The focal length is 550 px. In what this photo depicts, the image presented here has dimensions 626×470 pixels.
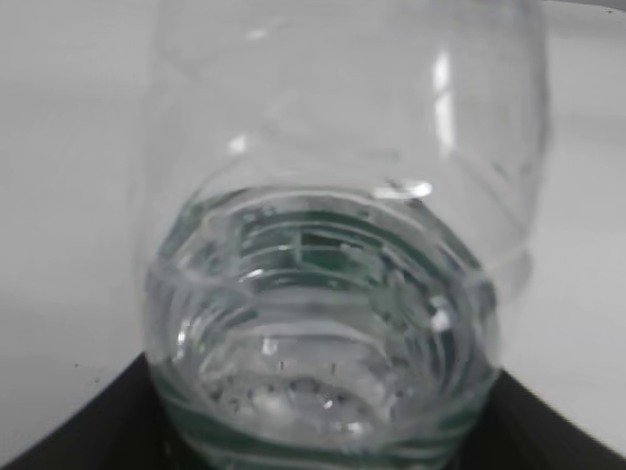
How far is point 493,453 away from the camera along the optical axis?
9.1 centimetres

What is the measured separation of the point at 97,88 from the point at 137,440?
30.3cm

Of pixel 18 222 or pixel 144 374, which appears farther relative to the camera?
pixel 18 222

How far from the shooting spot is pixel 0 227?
0.776 ft

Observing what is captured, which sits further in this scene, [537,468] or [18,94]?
[18,94]

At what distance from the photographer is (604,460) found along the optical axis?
3.01 inches

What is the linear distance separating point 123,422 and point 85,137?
248mm

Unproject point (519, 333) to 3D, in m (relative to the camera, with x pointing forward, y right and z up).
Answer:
(0.209, 0.076, -0.036)

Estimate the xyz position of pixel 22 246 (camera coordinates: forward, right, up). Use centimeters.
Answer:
(22.9, -12.2, -0.5)

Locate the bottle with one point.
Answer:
(330, 304)

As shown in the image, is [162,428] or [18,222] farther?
[18,222]

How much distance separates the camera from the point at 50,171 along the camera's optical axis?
0.272 meters

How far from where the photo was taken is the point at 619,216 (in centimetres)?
27.3

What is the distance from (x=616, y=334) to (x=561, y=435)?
152 millimetres

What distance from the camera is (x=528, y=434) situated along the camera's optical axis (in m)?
0.083

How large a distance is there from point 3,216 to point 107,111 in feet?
0.347

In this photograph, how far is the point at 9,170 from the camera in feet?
0.882

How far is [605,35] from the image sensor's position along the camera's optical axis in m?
0.464
